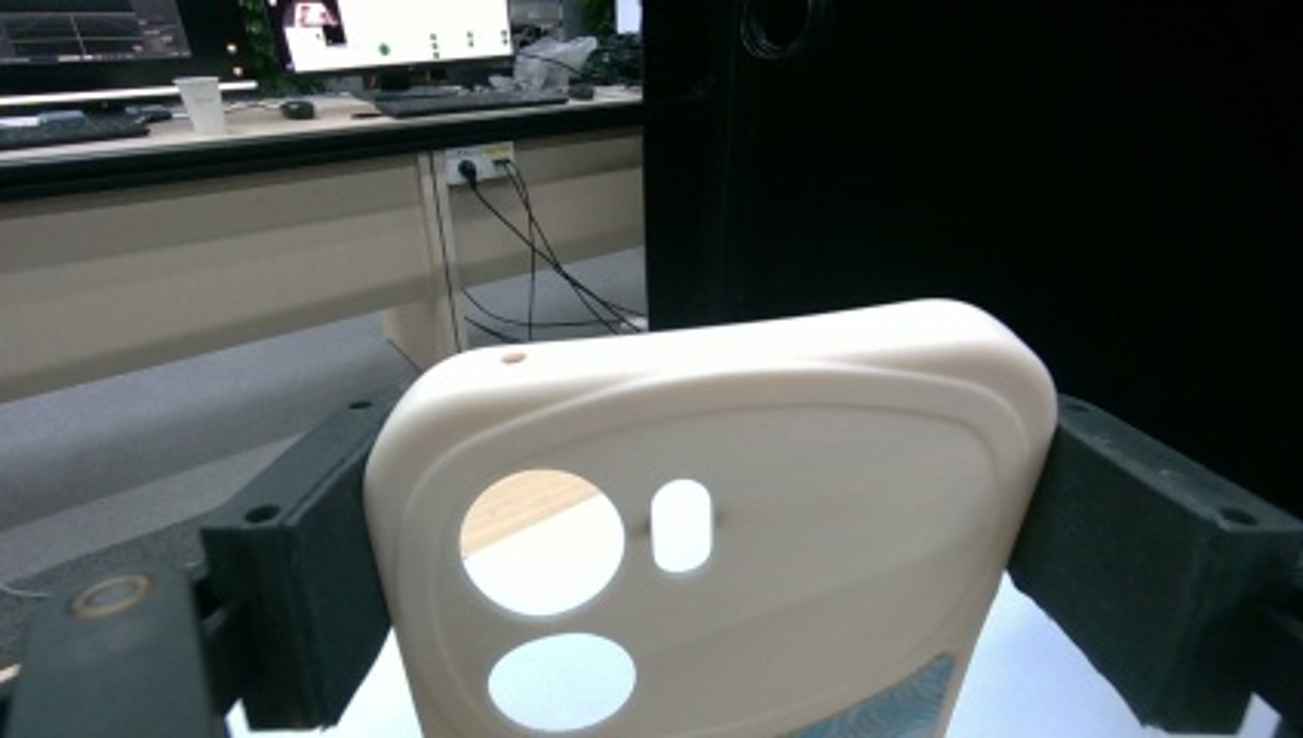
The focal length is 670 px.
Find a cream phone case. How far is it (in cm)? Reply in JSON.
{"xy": [723, 524], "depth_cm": 8.0}
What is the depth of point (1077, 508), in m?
0.080
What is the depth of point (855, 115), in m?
1.170
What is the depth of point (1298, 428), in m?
0.764
